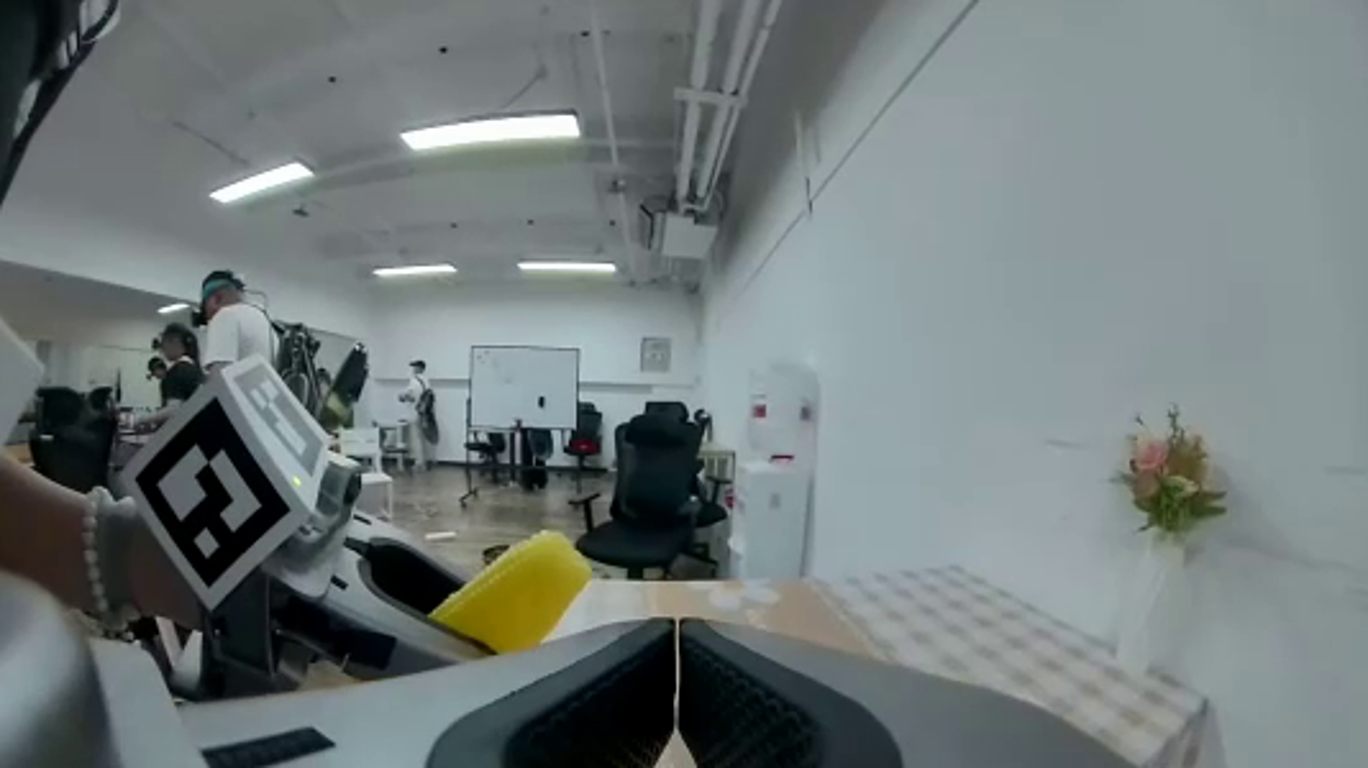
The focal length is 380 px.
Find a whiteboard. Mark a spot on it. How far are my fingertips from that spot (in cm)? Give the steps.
Where the fingertips would meet: pixel (666, 603), depth ~ 10.7 cm
Whiteboard: pixel (521, 385), depth ~ 377.1 cm
Forward = object depth - fingertip depth = 377.1 - 10.7 = 366.4 cm
Right of the fingertips ~ -173.1 cm
Down from the fingertips ~ -44.0 cm
Straight-line distance = sqrt(forward**2 + right**2 + down**2) = sqrt(366.4**2 + (-173.1)**2 + (-44.0)**2) = 407.6 cm
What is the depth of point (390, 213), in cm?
339.9
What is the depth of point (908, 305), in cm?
102.1
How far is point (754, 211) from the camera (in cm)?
272.9
